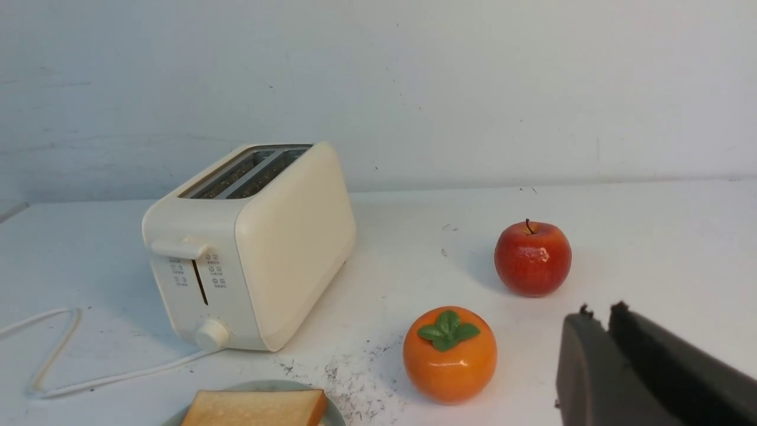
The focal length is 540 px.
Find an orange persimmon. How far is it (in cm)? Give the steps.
Location: (450, 344)
Edges: (416, 320), (483, 388)
Apparent size = √((483 - 416)² + (388 - 320)²) = 95 px
True size ≈ 8.2 cm
Distance = focal length · true size / apparent size = 540 · 8.2 / 95 = 46.6 cm
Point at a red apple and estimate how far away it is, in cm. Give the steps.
Location: (532, 250)
Edges: (494, 250), (570, 267)
Apparent size = √((570 - 494)² + (267 - 250)²) = 78 px
True size ≈ 8.0 cm
Distance = focal length · true size / apparent size = 540 · 8.0 / 78 = 55.4 cm
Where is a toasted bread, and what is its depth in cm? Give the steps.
Location: (222, 407)
Edges: (190, 407), (326, 407)
Apparent size = 326 - 190 = 136 px
True size ≈ 12.0 cm
Distance = focal length · true size / apparent size = 540 · 12.0 / 136 = 47.6 cm
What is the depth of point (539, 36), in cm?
73.5
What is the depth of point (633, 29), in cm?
70.4
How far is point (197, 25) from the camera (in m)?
0.83
